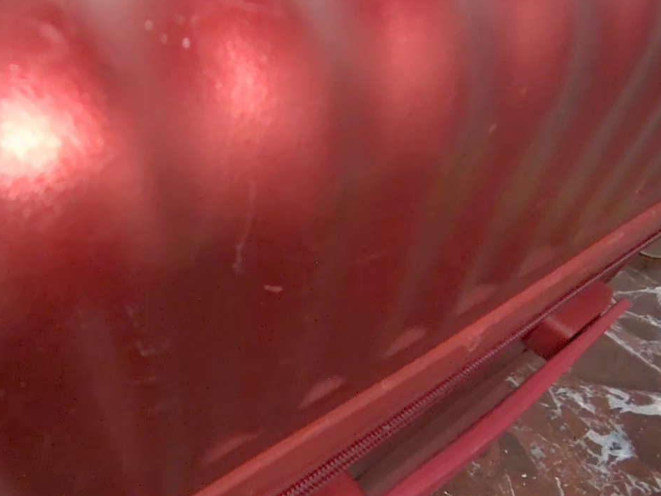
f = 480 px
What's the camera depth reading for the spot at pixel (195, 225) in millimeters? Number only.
61

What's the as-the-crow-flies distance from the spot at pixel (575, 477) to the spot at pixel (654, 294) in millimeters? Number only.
187

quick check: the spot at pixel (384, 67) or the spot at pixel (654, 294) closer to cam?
spot at pixel (384, 67)

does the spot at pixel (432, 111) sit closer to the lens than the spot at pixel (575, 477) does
yes

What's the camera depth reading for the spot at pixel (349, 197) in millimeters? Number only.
75

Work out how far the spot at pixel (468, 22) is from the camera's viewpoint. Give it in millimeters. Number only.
81

